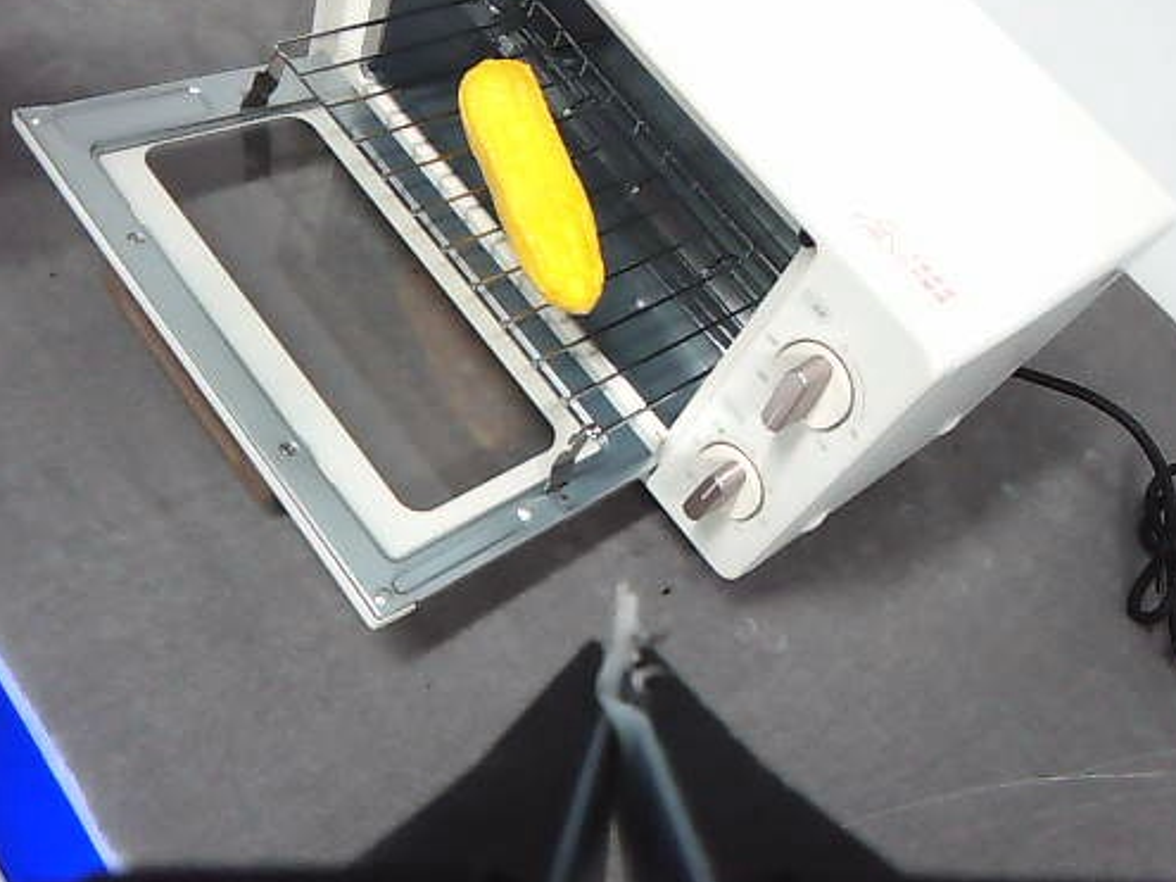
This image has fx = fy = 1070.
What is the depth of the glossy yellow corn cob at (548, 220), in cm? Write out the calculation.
Physical size ≈ 12.9 cm
Opposite edges: (485, 60), (584, 312)
Size in the image = √((584 - 485)² + (312 - 60)²) = 271 px
Distance from the camera = focal length × physical size / size in the image = 1070 × 12.9 / 271 = 50.9 cm
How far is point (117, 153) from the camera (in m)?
0.487
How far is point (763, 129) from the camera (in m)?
0.405
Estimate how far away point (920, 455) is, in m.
0.642
